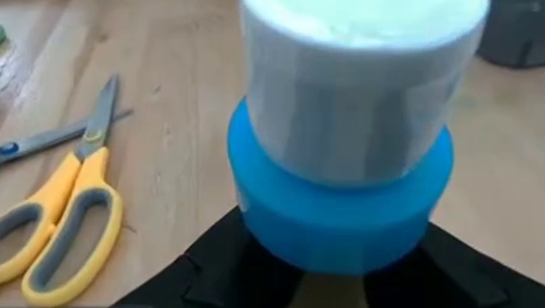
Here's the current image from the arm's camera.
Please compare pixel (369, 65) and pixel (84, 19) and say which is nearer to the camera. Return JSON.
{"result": "pixel (369, 65)"}
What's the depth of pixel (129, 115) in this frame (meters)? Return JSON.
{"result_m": 0.31}
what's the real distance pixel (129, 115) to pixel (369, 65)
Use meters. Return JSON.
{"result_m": 0.29}
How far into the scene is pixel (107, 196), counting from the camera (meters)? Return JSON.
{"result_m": 0.24}
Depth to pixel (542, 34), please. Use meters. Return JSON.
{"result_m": 0.30}
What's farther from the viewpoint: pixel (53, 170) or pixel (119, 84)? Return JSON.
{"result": "pixel (119, 84)"}
